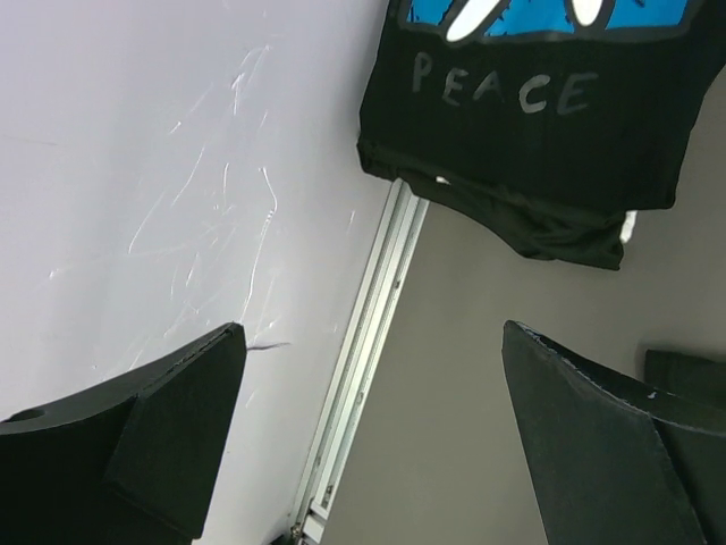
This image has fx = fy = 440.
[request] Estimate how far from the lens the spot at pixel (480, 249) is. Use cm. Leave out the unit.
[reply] 38.0
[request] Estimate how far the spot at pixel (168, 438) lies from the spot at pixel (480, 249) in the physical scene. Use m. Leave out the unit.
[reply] 0.322
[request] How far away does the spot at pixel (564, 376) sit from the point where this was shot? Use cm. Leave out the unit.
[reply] 9.9
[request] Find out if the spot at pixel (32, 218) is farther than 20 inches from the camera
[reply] no
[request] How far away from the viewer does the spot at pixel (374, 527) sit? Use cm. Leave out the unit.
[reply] 42.4
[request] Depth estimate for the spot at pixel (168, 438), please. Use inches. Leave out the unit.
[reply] 3.7
